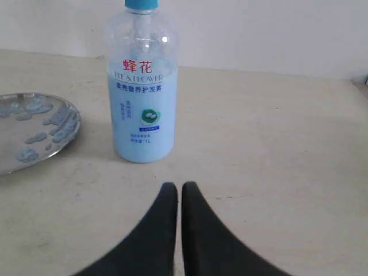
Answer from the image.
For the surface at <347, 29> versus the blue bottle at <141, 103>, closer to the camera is the blue bottle at <141, 103>.
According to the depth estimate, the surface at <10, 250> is 28.1 centimeters from the camera.
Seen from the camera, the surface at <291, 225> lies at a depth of 32.2 centimeters.
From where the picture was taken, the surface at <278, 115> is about 52.1 centimeters away.
